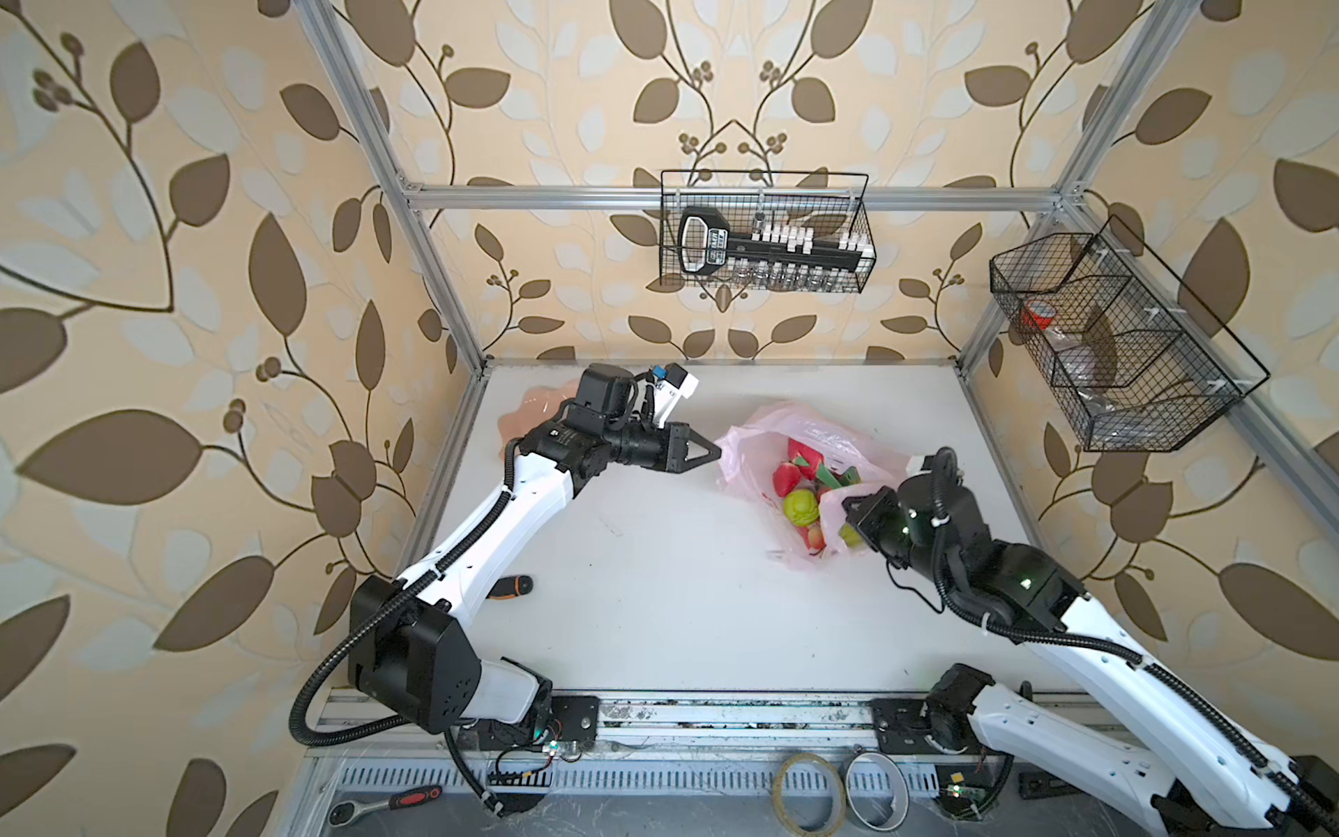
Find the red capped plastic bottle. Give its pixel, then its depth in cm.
(1033, 310), 88.7 cm
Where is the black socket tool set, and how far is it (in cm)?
(824, 264), 86.6 cm
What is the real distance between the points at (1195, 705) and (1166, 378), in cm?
47.1
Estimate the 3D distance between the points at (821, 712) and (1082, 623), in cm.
43.3
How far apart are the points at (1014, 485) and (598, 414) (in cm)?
92.1
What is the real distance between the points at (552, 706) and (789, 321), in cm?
87.5
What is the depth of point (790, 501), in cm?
93.2
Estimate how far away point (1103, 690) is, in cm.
44.7
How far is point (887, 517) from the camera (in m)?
0.625
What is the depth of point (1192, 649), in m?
0.708
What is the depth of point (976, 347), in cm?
119.3
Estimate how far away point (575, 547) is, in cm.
127.8
